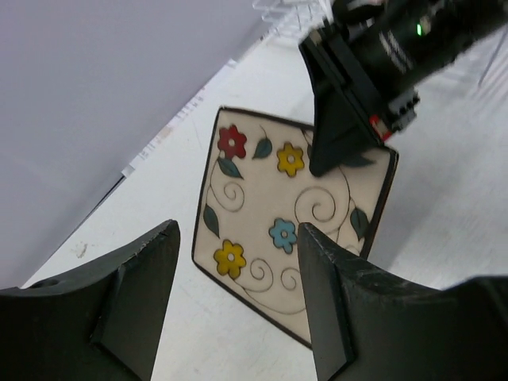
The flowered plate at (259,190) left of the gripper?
nope
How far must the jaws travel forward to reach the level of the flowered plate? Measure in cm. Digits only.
13.6
